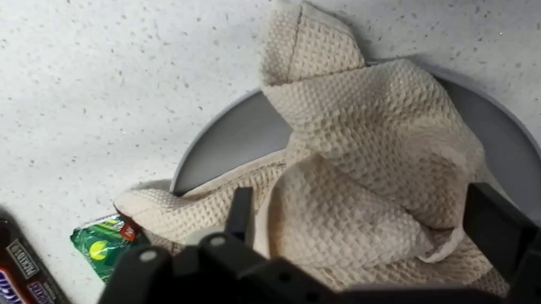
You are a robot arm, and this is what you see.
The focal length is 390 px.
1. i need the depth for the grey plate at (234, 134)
Roughly 25.3 centimetres.
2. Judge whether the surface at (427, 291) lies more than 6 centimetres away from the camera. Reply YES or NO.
YES
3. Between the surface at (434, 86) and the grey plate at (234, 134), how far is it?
12.2 centimetres or so.
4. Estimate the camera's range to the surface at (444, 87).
22.0 centimetres from the camera.
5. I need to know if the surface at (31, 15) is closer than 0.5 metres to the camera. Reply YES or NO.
YES
